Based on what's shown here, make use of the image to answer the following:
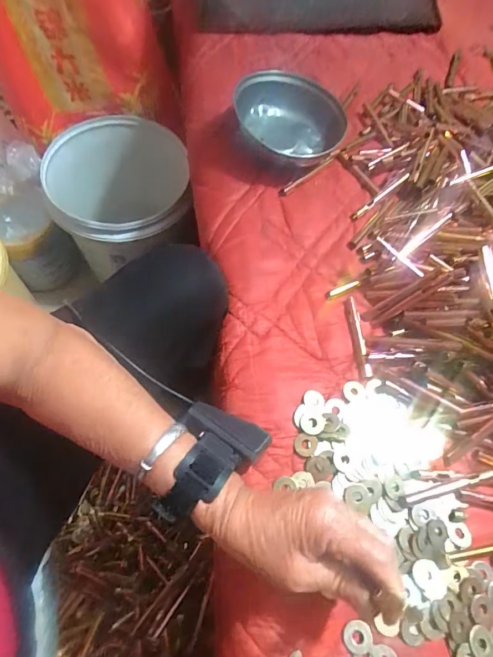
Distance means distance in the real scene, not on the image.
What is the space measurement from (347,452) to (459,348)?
0.15m

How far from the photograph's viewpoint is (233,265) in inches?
16.91

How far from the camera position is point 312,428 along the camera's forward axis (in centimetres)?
36.7

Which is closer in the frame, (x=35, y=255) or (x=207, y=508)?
(x=207, y=508)

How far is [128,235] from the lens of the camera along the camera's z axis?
679mm

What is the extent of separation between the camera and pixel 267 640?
0.997ft

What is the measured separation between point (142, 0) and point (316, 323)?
3.018ft

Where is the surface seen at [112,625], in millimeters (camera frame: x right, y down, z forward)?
(-174, 386, 517)

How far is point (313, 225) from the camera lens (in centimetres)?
46.6

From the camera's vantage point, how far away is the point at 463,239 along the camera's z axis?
415 millimetres

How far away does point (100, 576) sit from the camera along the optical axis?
1.782 feet

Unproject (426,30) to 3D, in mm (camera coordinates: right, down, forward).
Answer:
(284, -469, 626)

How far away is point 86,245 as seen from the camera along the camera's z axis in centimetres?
71.3

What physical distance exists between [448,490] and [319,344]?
17.3cm

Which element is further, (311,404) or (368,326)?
(368,326)

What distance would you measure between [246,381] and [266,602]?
0.18 metres

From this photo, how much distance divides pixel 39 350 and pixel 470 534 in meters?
0.39

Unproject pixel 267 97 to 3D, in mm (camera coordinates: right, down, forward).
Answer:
(27, -296, 509)

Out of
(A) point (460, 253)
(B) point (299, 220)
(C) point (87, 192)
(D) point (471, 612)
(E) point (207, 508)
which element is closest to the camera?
(E) point (207, 508)

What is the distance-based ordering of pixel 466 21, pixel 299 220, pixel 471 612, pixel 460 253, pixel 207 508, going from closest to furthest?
pixel 207 508 → pixel 471 612 → pixel 460 253 → pixel 299 220 → pixel 466 21

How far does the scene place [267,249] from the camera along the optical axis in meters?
0.45

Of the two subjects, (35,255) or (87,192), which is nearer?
(35,255)

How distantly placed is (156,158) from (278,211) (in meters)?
0.47
